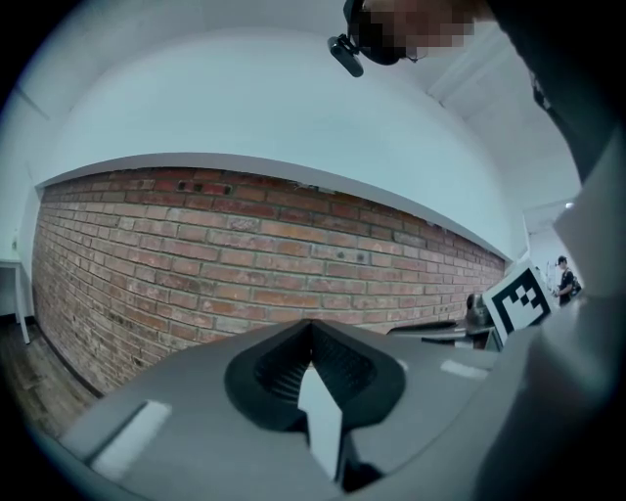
Distance from camera to pixel x=312, y=116: does it exceed 280 mm?
yep
What's the camera's distance to pixel x=205, y=223? (Unit: millimetres) Digits only.
435
camera to pixel x=288, y=229 distance pls
(Unit: millimetres) Digits only.
496
